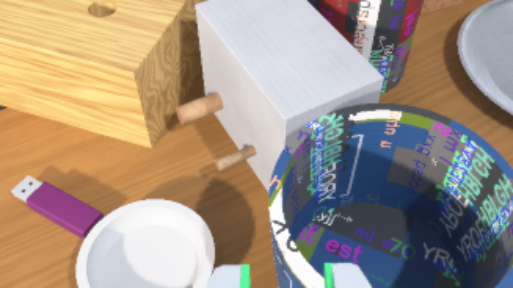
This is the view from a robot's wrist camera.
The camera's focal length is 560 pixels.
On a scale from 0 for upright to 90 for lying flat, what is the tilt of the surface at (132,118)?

0 deg

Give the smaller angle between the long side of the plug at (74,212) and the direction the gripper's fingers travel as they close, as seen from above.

30 deg

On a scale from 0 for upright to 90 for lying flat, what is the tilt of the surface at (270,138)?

0 deg

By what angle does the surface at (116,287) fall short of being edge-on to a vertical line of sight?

90 deg

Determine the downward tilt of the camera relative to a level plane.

51 deg

